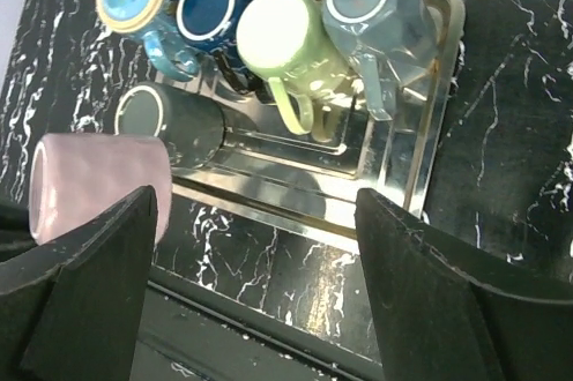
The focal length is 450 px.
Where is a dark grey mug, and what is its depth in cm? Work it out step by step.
Location: (170, 114)
Endpoints: (117, 108), (222, 143)
Size in pixels = √((222 - 117)² + (143 - 108)²) = 111 px
Physical size ≈ 12.1 cm
Distance from the camera = focal length × physical size / size in pixels = 450 × 12.1 / 111 = 49.1 cm
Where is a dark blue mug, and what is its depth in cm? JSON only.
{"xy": [214, 0], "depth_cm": 44.3}
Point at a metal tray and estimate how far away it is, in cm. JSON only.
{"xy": [294, 184], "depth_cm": 46.1}
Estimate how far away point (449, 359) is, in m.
0.07
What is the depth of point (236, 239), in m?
0.49
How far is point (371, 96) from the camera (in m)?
0.37
